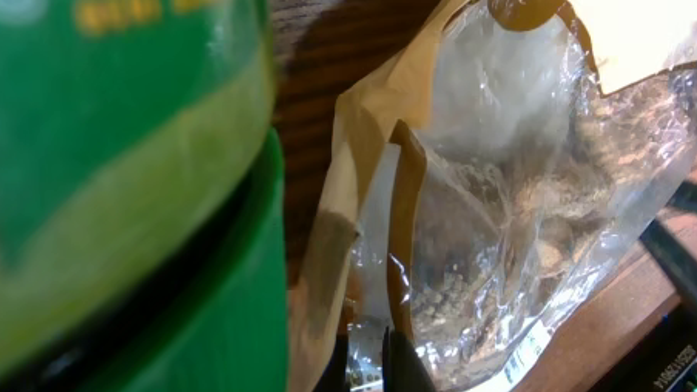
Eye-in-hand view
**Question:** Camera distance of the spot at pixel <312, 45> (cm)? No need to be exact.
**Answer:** Close to 9 cm.

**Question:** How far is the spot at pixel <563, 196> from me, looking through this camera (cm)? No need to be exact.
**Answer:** 14 cm, roughly.

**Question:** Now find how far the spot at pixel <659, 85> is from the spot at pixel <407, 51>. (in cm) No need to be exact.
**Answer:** I'd say 12 cm.

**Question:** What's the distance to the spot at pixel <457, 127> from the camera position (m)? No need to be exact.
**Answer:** Somewhere near 0.12 m.

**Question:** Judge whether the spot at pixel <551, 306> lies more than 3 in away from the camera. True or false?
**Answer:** true

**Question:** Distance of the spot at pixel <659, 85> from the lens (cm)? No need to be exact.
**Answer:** Estimated at 17 cm.

